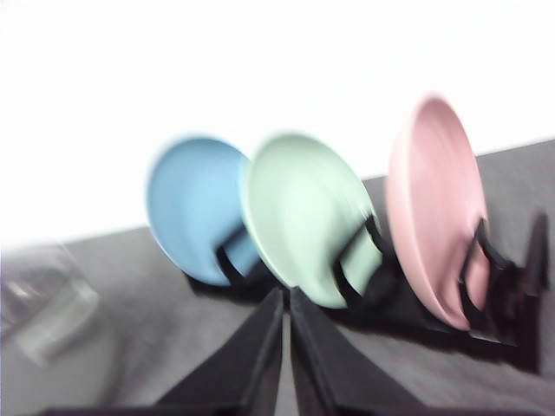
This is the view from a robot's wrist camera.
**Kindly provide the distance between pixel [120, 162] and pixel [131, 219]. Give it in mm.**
126 mm

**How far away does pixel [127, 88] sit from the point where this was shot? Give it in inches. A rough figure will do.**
29 in

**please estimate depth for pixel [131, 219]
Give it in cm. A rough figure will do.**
85 cm

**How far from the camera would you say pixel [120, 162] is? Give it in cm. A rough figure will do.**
80 cm

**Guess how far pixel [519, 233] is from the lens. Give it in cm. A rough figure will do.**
47 cm

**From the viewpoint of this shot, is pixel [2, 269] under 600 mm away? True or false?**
true

